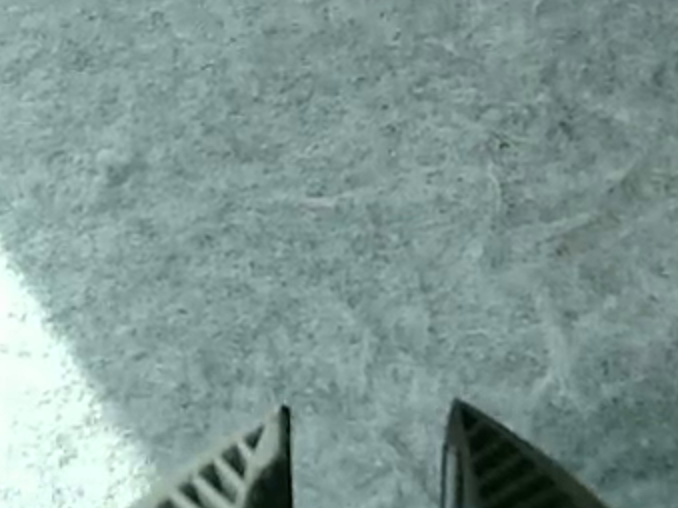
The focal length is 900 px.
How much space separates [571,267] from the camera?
202mm

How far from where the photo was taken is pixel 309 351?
8.20 inches

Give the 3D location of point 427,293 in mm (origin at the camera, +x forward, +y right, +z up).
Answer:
(208, 20, -9)

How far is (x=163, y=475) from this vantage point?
202 millimetres

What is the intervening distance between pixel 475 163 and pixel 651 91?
0.047 m

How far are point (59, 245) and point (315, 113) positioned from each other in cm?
7.7

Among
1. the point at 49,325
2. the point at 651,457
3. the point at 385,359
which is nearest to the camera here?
the point at 651,457

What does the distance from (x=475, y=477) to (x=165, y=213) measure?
0.148m

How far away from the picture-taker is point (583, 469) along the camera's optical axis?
0.583ft

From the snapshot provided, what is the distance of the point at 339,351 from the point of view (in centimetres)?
20.6

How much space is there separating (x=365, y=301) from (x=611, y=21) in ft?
0.335

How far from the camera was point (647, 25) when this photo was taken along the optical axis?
23.4 centimetres

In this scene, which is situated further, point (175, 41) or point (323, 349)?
point (175, 41)

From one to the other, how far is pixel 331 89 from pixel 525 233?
7.3 centimetres

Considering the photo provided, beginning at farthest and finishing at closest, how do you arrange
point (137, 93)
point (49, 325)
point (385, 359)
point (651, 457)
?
point (137, 93)
point (49, 325)
point (385, 359)
point (651, 457)

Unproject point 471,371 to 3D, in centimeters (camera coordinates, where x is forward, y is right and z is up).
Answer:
(19.5, 2.9, -2.6)

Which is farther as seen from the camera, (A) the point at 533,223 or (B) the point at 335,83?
(B) the point at 335,83

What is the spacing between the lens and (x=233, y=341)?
215mm

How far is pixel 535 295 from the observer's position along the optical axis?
201 millimetres

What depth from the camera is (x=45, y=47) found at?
0.955 feet

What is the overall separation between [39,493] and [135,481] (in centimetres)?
2.3

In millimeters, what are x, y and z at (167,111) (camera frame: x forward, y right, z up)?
(262, -49, 41)
